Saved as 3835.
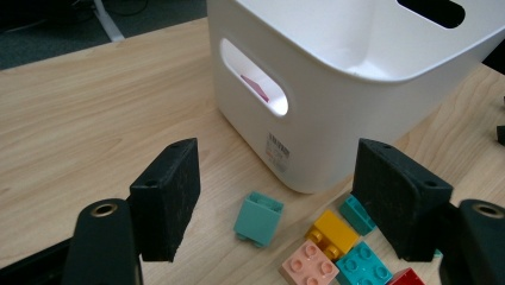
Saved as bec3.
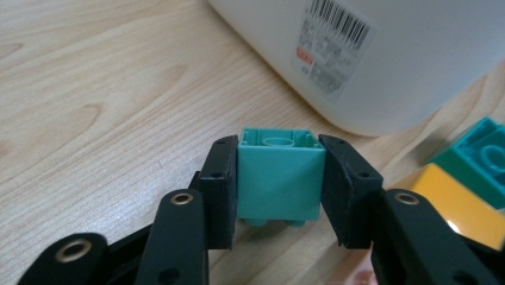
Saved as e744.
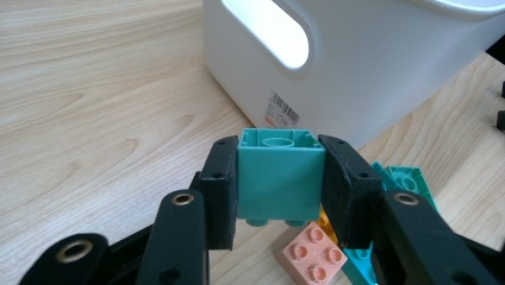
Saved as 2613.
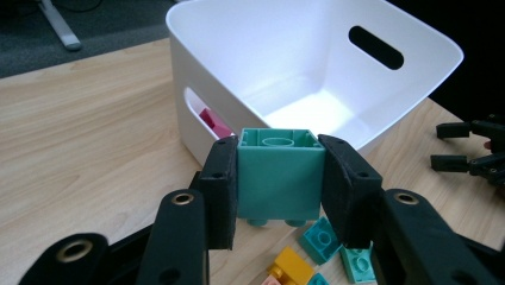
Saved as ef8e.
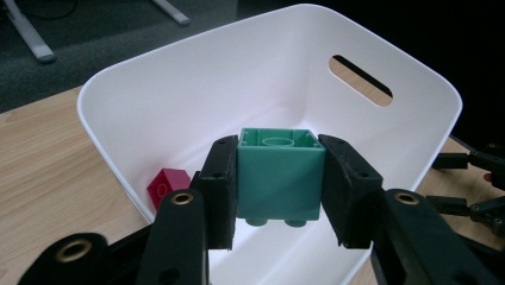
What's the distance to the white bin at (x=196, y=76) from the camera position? 22.6 centimeters
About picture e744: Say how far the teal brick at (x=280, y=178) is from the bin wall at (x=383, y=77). 6.9 centimeters
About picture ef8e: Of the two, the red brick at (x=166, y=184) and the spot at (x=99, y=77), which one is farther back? the red brick at (x=166, y=184)
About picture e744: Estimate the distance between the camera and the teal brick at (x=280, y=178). 9.5 centimeters
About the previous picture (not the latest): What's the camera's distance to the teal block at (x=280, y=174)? 9.4 centimeters
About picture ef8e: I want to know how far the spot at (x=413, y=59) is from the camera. 23.5 centimeters
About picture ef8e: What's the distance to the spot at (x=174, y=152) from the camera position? 27.3 centimeters
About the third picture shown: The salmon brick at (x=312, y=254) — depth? 16.2 centimeters
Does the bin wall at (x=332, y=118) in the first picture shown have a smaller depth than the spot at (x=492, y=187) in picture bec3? no
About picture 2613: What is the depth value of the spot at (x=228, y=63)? 29.4 centimeters
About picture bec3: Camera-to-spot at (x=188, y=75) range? 14.7 centimeters
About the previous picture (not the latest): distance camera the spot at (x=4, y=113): 28.2 centimeters
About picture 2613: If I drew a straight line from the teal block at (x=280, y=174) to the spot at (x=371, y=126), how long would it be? 31.4 centimeters
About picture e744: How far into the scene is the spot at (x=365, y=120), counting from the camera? 14.7 centimeters
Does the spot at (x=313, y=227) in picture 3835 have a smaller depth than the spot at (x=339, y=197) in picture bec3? no
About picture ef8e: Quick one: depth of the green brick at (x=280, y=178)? 9.5 centimeters
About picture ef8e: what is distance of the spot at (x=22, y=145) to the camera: 27.6 centimeters
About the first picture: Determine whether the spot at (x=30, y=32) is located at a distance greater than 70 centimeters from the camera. yes
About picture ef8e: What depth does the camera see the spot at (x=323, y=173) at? 9.4 centimeters
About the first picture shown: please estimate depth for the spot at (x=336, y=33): 36.6 centimeters
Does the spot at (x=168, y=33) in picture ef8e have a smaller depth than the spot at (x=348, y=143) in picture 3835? no
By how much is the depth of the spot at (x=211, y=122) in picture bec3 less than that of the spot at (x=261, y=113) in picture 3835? 7.2 centimeters
